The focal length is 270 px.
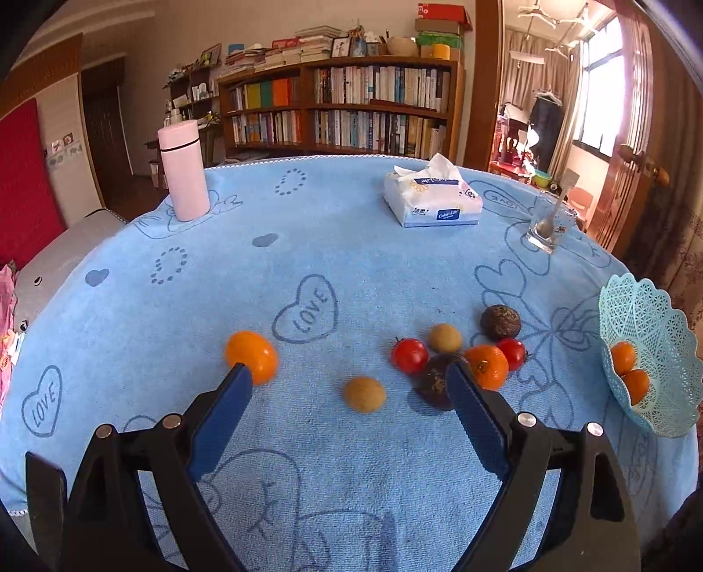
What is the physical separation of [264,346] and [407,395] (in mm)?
110

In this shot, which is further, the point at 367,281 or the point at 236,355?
the point at 367,281

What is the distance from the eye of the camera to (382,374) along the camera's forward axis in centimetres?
19.9

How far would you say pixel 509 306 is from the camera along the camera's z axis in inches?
9.65

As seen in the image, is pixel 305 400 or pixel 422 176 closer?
pixel 305 400

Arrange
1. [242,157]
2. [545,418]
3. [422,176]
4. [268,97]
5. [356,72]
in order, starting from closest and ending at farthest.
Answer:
[545,418]
[422,176]
[356,72]
[268,97]
[242,157]

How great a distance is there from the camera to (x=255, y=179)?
0.439 metres

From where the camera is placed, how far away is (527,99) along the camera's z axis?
115.68 inches

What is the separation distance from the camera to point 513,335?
20.8cm

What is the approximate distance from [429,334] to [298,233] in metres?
0.198

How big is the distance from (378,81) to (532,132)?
2145 millimetres

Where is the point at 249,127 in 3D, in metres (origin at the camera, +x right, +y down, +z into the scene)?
(-0.701, -1.147, 1.570)

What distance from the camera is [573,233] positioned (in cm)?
35.6

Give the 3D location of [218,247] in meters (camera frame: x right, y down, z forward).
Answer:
(-0.160, -0.053, 0.303)

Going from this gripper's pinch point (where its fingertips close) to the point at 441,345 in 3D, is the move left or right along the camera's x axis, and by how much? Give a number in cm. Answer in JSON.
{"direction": "right", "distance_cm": 7.4}

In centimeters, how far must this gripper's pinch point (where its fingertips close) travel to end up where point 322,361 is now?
8.2

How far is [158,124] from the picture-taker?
6.721 feet

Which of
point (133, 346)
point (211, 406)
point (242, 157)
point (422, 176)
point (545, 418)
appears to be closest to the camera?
point (211, 406)

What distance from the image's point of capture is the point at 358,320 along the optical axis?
0.776 ft

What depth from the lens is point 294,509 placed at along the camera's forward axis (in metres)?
0.124

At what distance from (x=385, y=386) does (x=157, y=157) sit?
315.9 centimetres

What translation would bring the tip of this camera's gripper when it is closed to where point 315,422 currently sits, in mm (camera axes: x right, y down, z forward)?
(-23, 56, 40)

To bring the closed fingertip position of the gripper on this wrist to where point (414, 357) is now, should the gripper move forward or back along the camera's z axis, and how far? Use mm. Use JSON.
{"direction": "forward", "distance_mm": 58}

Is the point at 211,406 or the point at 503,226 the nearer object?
the point at 211,406

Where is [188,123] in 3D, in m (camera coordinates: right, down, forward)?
(-0.228, -0.237, 0.282)

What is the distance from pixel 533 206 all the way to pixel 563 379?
0.371 metres

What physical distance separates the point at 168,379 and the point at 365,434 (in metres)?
0.164
